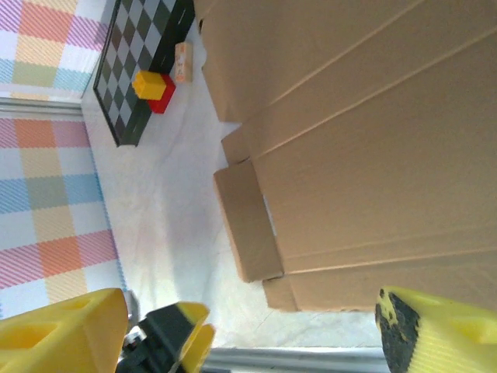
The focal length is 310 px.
### Depth estimate for the checkerboard located at (145, 30), please. Report lengths in centimeters.
50.3 cm

### Tell me the width of the yellow cube located at (149, 85) in the real world. Report lengths in centimeters.
5.4 cm

### In this picture, how far from the camera is the yellow cube located at (149, 85) (centimeters)?
49.7 cm

